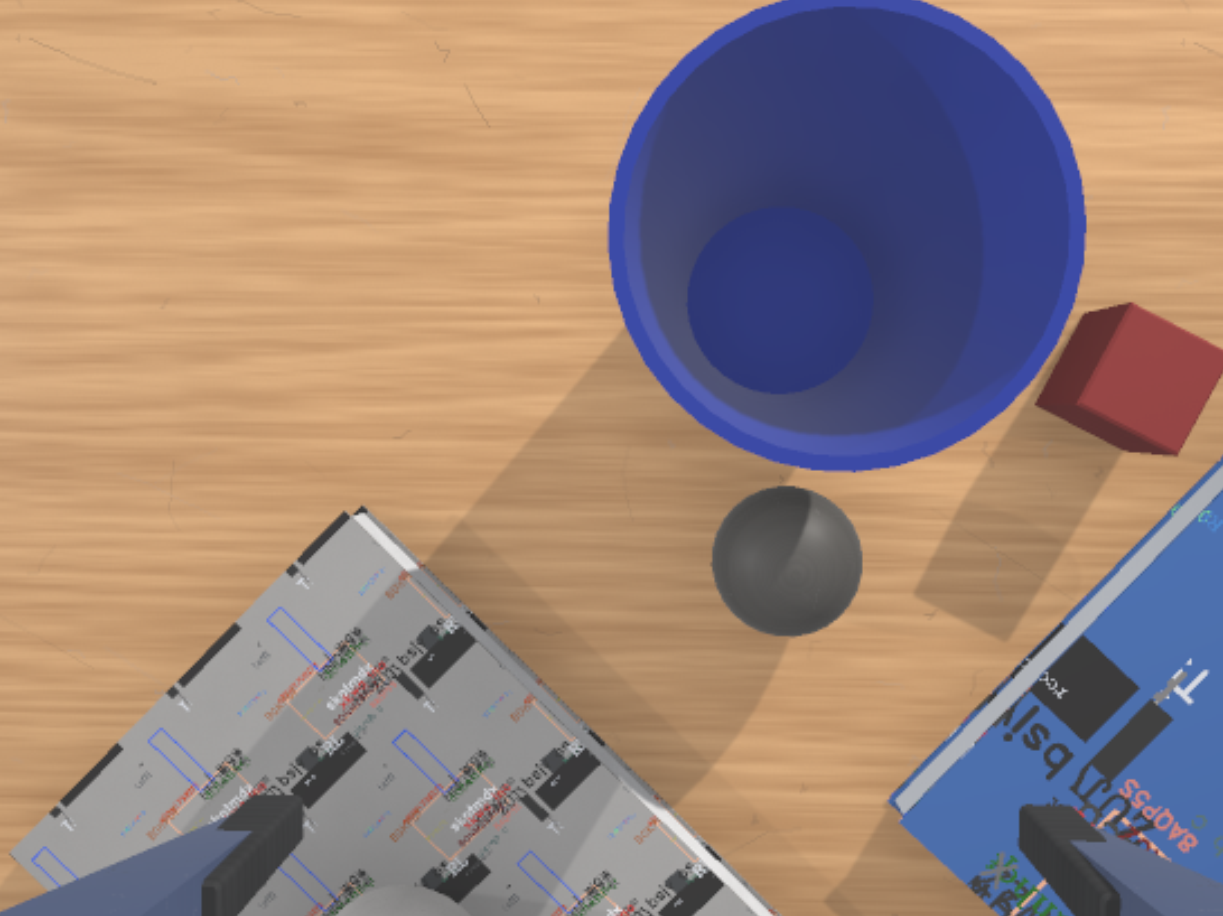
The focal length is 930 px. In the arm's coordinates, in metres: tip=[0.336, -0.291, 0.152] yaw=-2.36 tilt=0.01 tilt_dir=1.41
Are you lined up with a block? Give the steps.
Block: pixel (1134, 379)
Going straight down, the gripper lands at: (667, 609)
Offset right in the image ~ 0.126 m
Offset up in the image ~ 0.071 m
Image right, in the arm's axes = (cos(yaw), sin(yaw)) = (cos(-2.36), sin(-2.36)) = (-0.710, -0.704)
Image up, in the arm's axes = (-sin(yaw), cos(yaw)) = (0.704, -0.710)
Move = offset right * image right + offset up * image up = 0.126 * (-0.710, -0.704) + 0.071 * (0.704, -0.710) = (-0.039, -0.139) m
Goal = tip + move = (0.336, -0.291) + (-0.039, -0.139) = (0.297, -0.430) m
Length of the move = sqrt((-0.039)**2 + (-0.139)**2) = 0.144 m
Lined up (within 0.02 m)? 0.144 >= 0.02, so no
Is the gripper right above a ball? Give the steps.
Ball: pixel (787, 561)
Going straight down, the gripper lands at: (667, 609)
Offset right in the image ~ 0.032 m
Offset up in the image ~ 0.022 m
Image right, in the arm's axes = (cos(yaw), sin(yaw)) = (cos(-2.36), sin(-2.36)) = (-0.710, -0.704)
Image up, in the arm's axes = (-sin(yaw), cos(yaw)) = (0.704, -0.710)
Move = offset right * image right + offset up * image up = 0.032 * (-0.710, -0.704) + 0.022 * (0.704, -0.710) = (-0.007, -0.038) m
Goal = tip + move = (0.336, -0.291) + (-0.007, -0.038) = (0.329, -0.329) m
Length of the move = sqrt((-0.007)**2 + (-0.038)**2) = 0.039 m
Lined up (within 0.02 m)? 0.039 >= 0.02, so no
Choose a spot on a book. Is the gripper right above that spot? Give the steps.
Book: pixel (422, 798)
Going straight down, the gripper lands at: (667, 609)
Offset right in the image ~ -0.072 m
Offset up in the image ~ -0.054 m
Image right, in the arm's axes = (cos(yaw), sin(yaw)) = (cos(-2.36), sin(-2.36)) = (-0.710, -0.704)
Image up, in the arm's axes = (-sin(yaw), cos(yaw)) = (0.704, -0.710)
Move = offset right * image right + offset up * image up = -0.072 * (-0.710, -0.704) + (-0.054) * (0.704, -0.710) = (0.013, 0.089) m
Goal = tip + move = (0.336, -0.291) + (0.013, 0.089) = (0.349, -0.202) m
Length of the move = sqrt(0.013**2 + 0.089**2) = 0.090 m
Lined up (within 0.02 m)? 0.090 >= 0.02, so no
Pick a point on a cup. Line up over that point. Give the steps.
Cup: pixel (847, 231)
Going straight down, the gripper lands at: (667, 609)
Offset right in the image ~ 0.053 m
Offset up in the image ~ 0.115 m
Image right, in the arm's axes = (cos(yaw), sin(yaw)) = (cos(-2.36), sin(-2.36)) = (-0.710, -0.704)
Image up, in the arm's axes = (-sin(yaw), cos(yaw)) = (0.704, -0.710)
Move = offset right * image right + offset up * image up = 0.053 * (-0.710, -0.704) + 0.115 * (0.704, -0.710) = (0.043, -0.119) m
Goal = tip + move = (0.336, -0.291) + (0.043, -0.119) = (0.379, -0.410) m
Length of the move = sqrt(0.043**2 + (-0.119)**2) = 0.127 m
Already lined up (within 0.02 m)? 0.127 >= 0.02, so no
